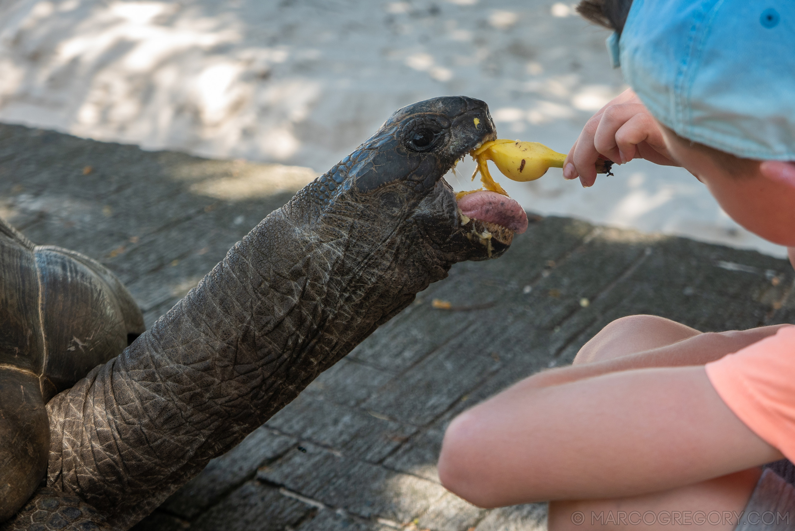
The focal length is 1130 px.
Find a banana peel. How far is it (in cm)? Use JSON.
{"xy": [518, 162], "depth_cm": 79.7}
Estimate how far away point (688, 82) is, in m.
0.578
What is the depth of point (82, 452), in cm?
86.8
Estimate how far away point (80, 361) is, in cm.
90.5
